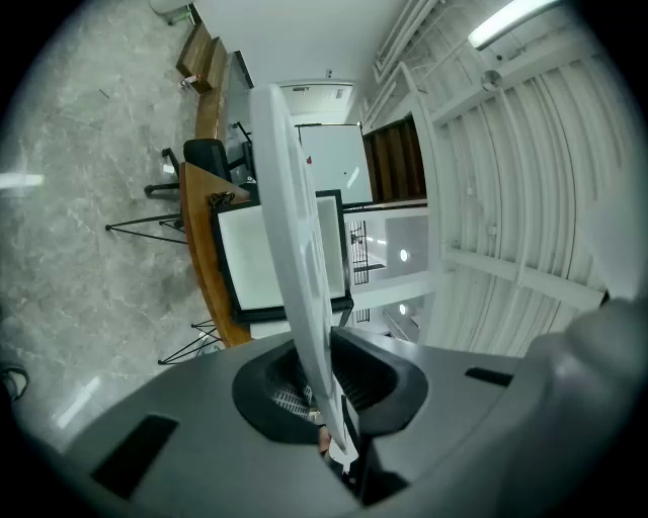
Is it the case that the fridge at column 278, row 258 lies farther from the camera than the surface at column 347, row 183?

No

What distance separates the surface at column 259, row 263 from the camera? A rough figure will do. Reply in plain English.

I'd say 0.5 metres.

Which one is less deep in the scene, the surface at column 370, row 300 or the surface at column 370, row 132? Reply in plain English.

Looks like the surface at column 370, row 300.

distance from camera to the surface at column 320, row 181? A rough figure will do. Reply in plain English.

Estimated at 1.8 metres.

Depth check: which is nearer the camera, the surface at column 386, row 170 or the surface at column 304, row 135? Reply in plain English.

The surface at column 304, row 135 is nearer.

